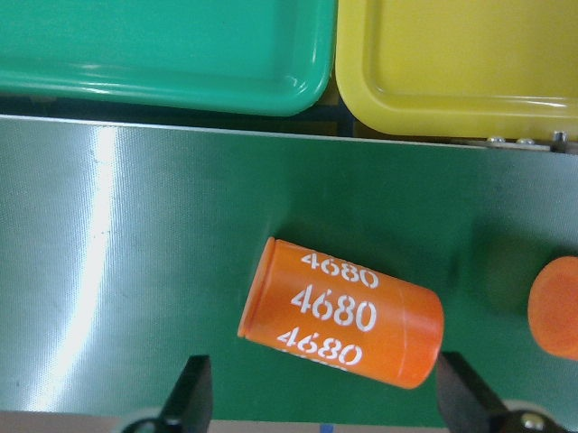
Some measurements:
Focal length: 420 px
distance from camera to the spot at pixel column 19, row 243: 0.199 meters
range delta the spot at pixel column 102, row 51 minus the spot at pixel column 104, row 205: 0.047 meters
the spot at pixel column 356, row 265 camera range: 0.191 meters
distance from the spot at pixel column 104, row 205 to the spot at pixel column 102, row 51: 0.104 meters
